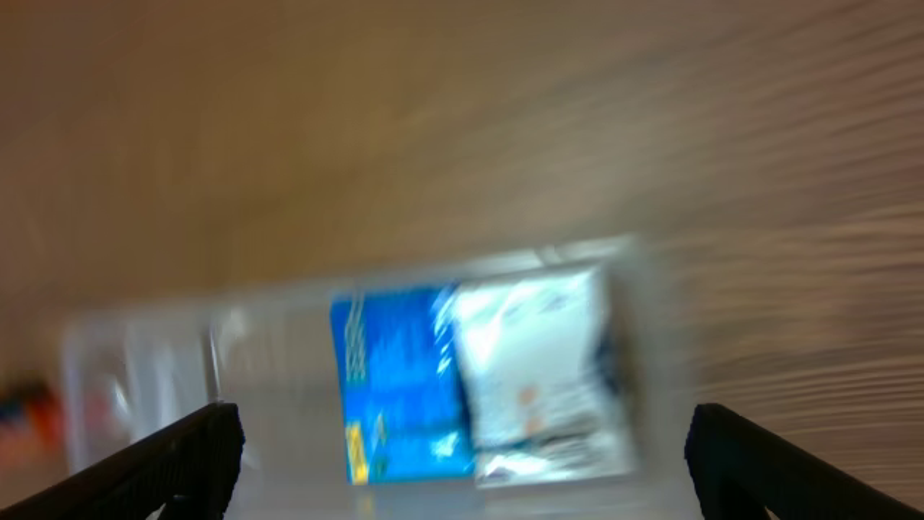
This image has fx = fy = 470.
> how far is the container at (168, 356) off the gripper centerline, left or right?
Left: 8.9 inches.
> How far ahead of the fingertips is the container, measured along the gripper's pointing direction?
8.8 inches.
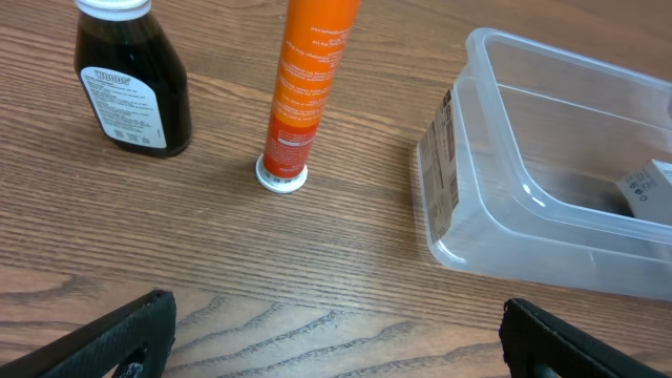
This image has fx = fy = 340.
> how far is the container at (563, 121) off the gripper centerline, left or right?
Right: 7.0 inches.
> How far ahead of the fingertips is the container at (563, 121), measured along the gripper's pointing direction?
7.5 inches.
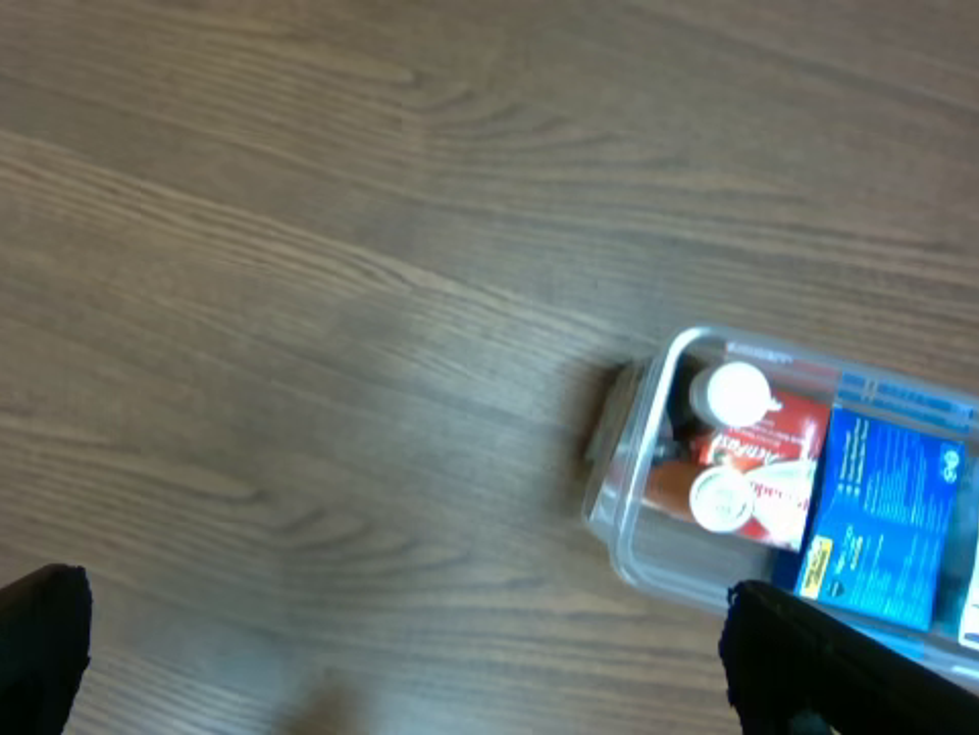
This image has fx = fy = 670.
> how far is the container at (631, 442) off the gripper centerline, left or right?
Right: 4.7 inches.
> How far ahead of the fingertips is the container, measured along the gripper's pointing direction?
8.7 inches.
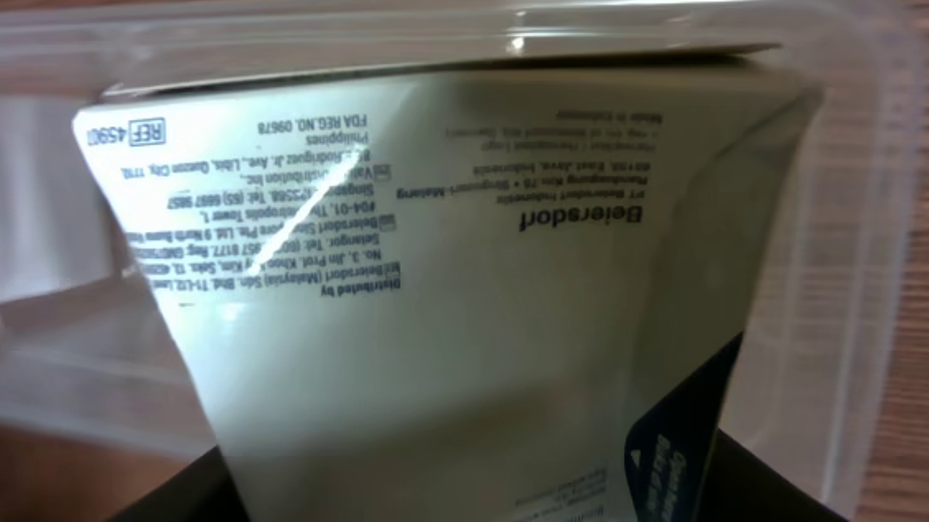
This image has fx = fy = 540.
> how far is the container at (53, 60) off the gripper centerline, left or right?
Left: 8.6 inches.
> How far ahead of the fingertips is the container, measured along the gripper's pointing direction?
8.2 inches.
